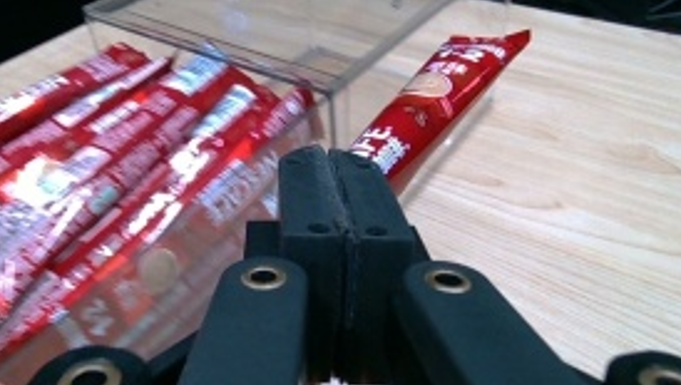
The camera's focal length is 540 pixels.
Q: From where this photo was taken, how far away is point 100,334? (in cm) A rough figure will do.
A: Somewhere near 16 centimetres.
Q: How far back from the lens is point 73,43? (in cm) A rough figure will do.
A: 48 centimetres.
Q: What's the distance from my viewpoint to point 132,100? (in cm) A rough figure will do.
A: About 21 centimetres.
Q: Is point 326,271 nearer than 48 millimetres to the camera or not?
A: no
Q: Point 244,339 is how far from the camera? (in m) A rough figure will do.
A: Somewhere near 0.06 metres.
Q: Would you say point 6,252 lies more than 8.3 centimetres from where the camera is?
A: yes
